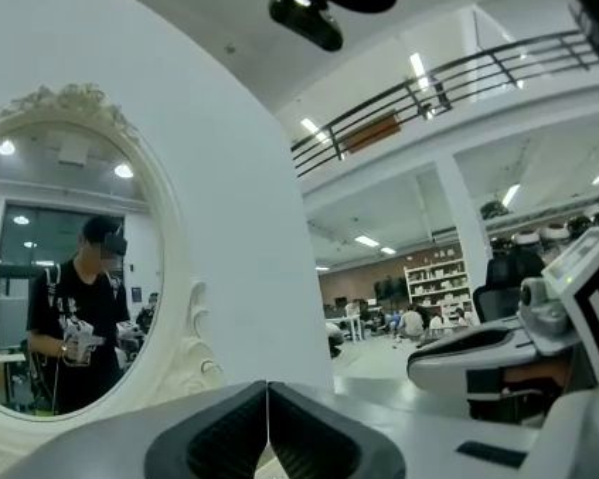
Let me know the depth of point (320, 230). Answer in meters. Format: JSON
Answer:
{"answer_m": 4.315}
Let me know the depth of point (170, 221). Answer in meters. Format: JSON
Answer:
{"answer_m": 0.400}
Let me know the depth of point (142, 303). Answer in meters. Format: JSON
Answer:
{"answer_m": 0.314}
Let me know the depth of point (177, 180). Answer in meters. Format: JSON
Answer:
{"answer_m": 0.453}
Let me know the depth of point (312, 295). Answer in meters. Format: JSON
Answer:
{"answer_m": 0.837}
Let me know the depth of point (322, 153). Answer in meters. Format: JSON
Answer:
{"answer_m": 3.307}
